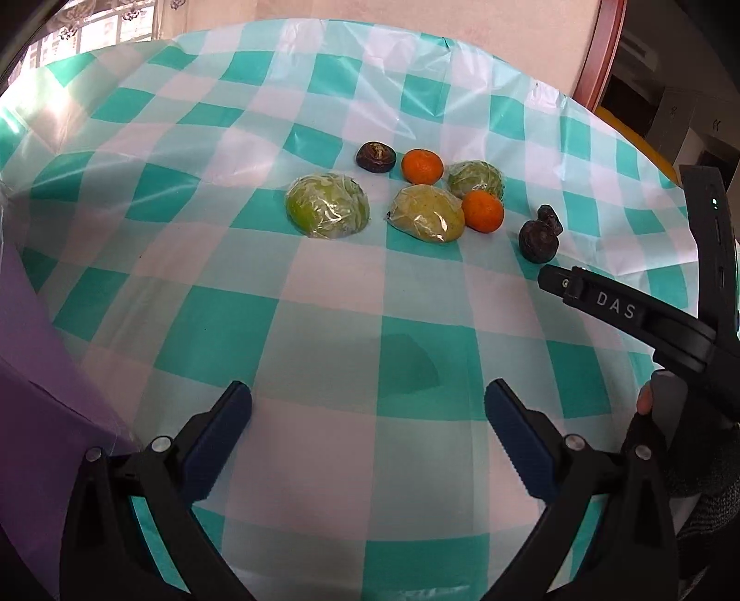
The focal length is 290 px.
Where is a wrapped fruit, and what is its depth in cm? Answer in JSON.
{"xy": [326, 211], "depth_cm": 17.7}
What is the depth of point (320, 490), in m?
0.096
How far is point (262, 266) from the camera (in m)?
0.165
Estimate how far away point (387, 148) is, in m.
0.265
